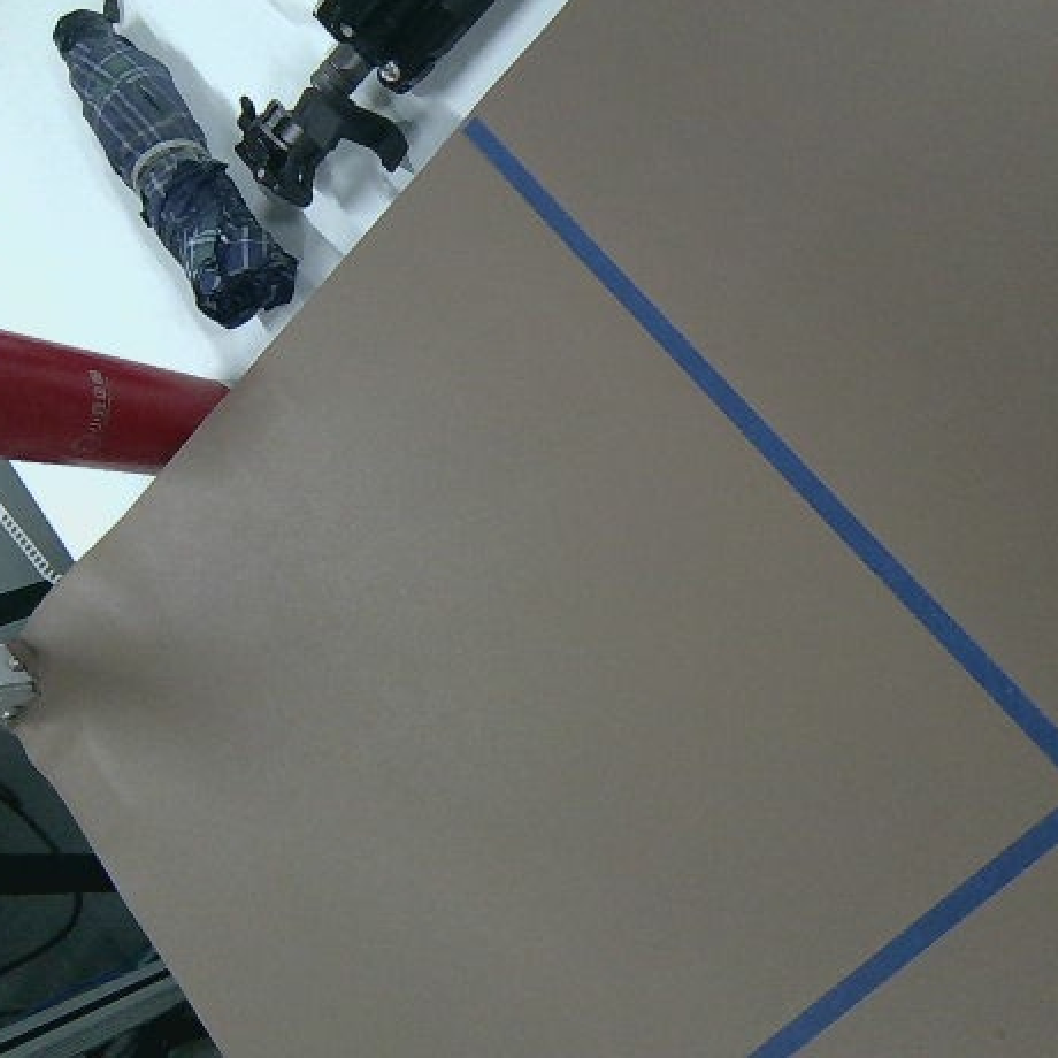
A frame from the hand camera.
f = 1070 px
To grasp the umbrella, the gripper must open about 5 cm.
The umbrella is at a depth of 61 cm.
